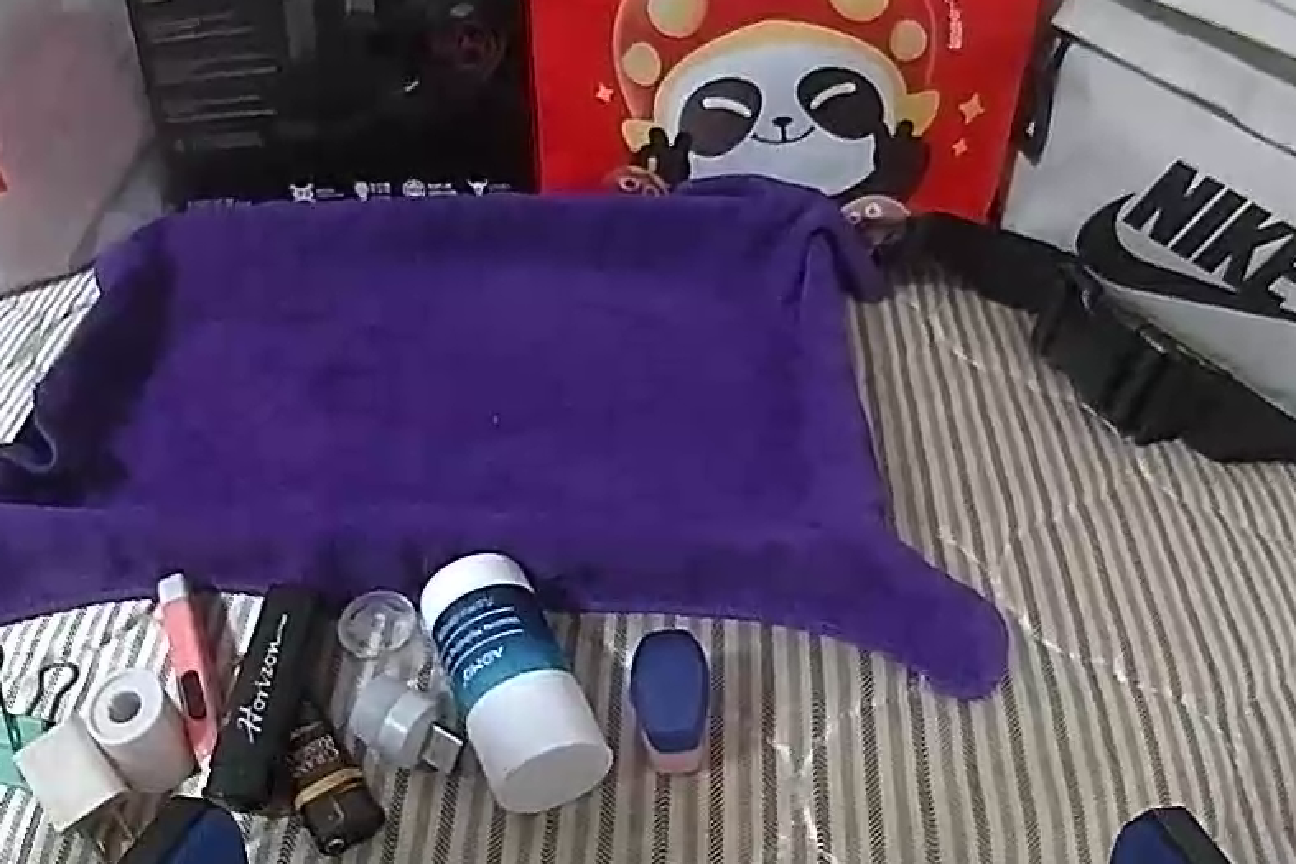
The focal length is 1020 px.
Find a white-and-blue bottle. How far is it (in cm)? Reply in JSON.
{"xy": [516, 683], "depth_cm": 27.9}
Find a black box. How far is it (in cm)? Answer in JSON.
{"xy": [331, 9], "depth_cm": 41.9}
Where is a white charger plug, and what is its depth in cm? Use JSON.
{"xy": [68, 766], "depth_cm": 26.1}
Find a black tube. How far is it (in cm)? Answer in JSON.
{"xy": [261, 700], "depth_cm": 28.7}
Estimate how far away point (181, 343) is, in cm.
43.0
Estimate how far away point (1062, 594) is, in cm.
34.3
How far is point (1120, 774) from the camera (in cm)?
29.5
